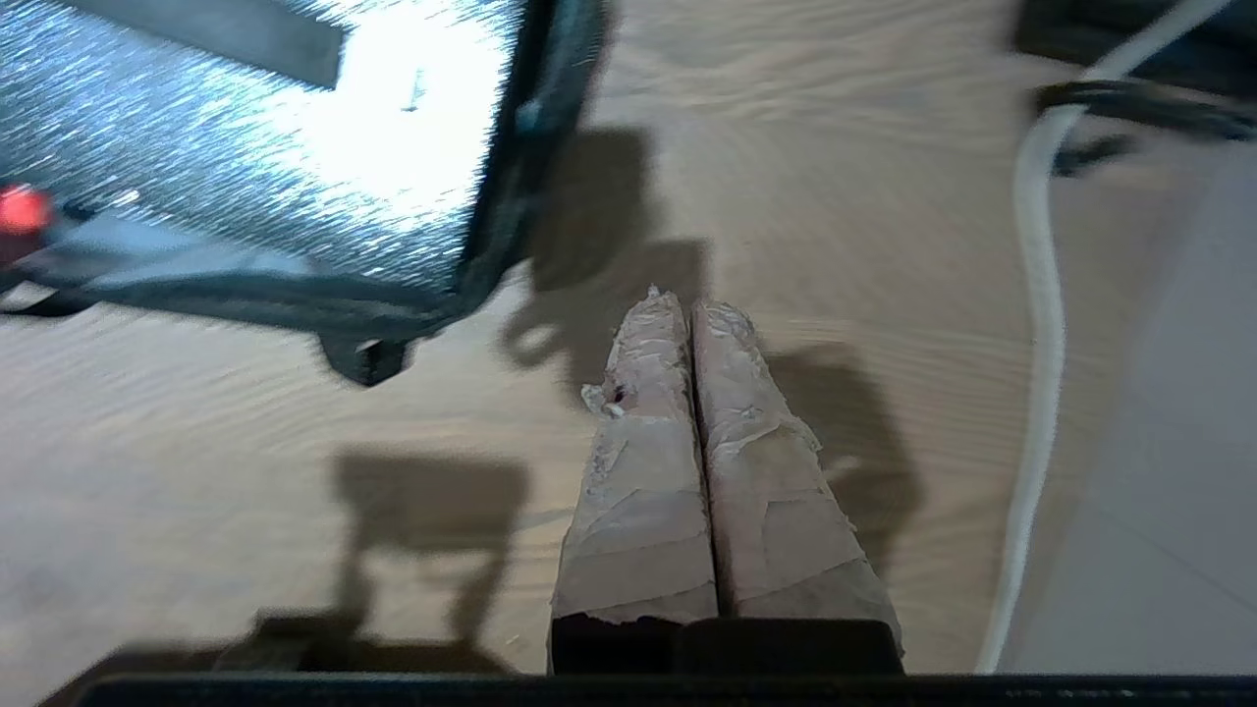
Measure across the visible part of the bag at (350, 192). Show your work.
Actual size ~ 18.5 cm
Edge pixels: (46, 192), (538, 192)
Apparent size = 538 - 46 = 492 px
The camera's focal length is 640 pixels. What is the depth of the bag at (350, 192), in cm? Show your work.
Distance from the camera = focal length * actual size / apparent size = 640 * 18.5 / 492 = 24.1 cm
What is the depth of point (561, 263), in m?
0.430
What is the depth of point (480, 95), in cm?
25.3
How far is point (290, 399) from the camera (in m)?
0.425
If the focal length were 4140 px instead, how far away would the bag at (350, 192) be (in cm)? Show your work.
Distance from the camera = focal length * actual size / apparent size = 4140 * 18.5 / 492 = 155.7 cm
